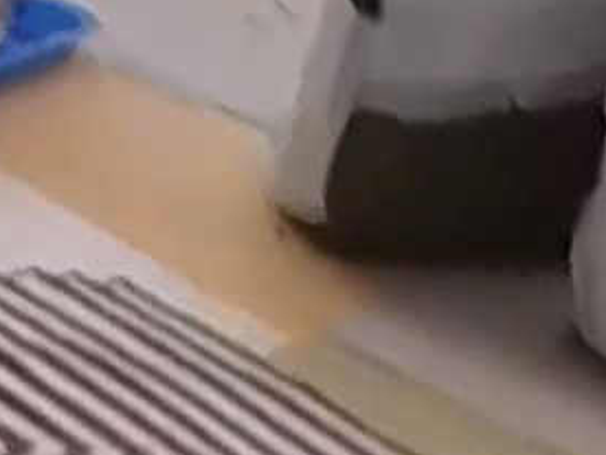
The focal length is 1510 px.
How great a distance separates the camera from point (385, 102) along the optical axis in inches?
32.48

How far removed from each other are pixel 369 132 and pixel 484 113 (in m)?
0.063

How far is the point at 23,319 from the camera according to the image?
77.8 cm

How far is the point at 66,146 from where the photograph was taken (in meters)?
1.039

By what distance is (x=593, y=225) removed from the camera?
2.633 feet

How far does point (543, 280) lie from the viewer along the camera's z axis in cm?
87.0

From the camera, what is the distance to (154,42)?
110.6 centimetres

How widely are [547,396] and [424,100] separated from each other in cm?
17.3

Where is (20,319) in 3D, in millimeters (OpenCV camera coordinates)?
(-146, 48, 776)

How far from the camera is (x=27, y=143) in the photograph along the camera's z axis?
40.06 inches

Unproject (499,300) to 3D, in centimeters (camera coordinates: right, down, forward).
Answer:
(11.2, 4.1, 87.4)

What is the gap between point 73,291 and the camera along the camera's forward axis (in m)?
0.808

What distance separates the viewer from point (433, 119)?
2.746 feet

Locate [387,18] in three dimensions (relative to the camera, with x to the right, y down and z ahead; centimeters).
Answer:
(4.3, -10.7, 78.2)
